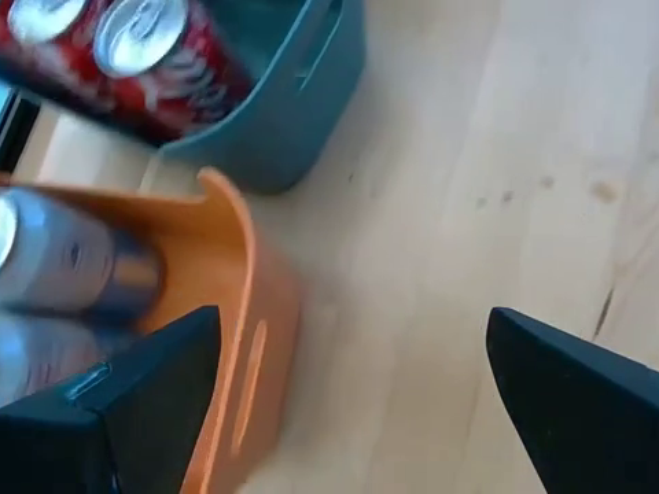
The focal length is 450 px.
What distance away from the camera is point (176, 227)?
0.976ft

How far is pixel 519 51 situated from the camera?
0.30m

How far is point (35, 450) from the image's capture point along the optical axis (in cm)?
4.3

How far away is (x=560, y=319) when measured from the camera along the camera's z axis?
260 millimetres

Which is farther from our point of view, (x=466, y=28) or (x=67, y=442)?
(x=466, y=28)

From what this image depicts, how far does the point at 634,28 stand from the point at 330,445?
32.1cm

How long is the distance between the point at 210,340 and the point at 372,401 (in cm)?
19.7

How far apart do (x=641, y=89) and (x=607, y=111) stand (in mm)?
23

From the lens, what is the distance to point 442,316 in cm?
27.5

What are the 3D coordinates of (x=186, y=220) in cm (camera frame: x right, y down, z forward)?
(-9.2, -1.7, 27.8)

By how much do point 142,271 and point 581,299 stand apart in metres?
0.27

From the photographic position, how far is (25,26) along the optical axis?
233mm

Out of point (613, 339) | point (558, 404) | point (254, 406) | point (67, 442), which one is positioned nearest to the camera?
point (67, 442)

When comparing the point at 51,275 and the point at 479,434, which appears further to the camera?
the point at 479,434

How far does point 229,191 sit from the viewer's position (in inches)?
7.67

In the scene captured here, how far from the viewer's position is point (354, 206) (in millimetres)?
304

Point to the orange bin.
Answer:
(228, 316)

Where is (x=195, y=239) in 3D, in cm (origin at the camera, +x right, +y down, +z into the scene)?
(-9.7, -0.5, 31.4)
